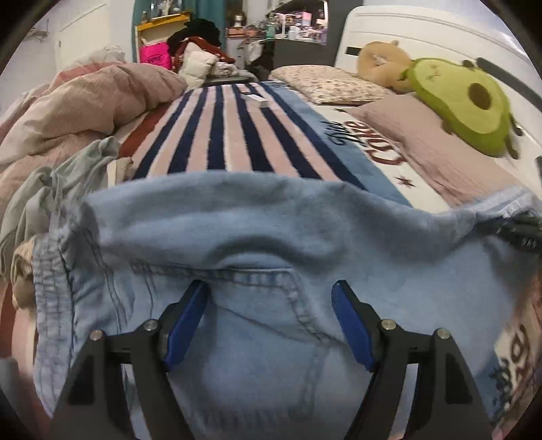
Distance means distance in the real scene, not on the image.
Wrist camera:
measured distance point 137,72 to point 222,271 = 0.695 metres
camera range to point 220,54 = 1.244 metres
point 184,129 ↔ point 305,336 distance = 0.509 metres
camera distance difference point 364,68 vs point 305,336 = 0.566 metres
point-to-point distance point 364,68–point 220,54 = 1.241 metres
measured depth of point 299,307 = 0.114 metres
